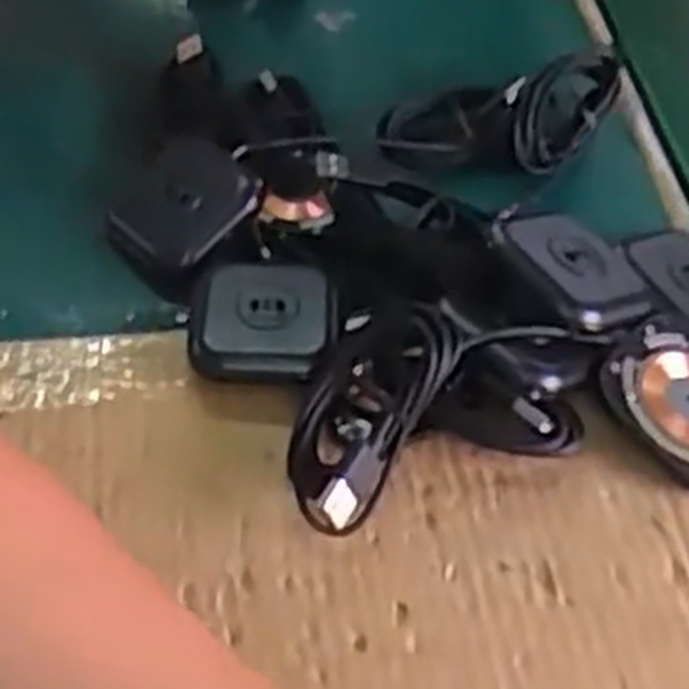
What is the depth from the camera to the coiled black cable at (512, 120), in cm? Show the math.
Edge pixels: (380, 150), (619, 78)
Physical size across the line of sight ~ 11.2 cm
Apparent size = sqrt((619 - 380)**2 + (150 - 78)**2) = 250 px
Focal length ~ 1180 px
Distance = focal length * physical size / apparent size = 1180 * 11.2 / 250 = 52.9 cm
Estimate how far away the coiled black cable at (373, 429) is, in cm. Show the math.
Edge pixels: (438, 310), (311, 526)
Physical size across the line of sight ~ 8.8 cm
Apparent size = sqrt((438 - 311)**2 + (526 - 310)**2) = 251 px
Distance = focal length * physical size / apparent size = 1180 * 8.8 / 251 = 41.4 cm
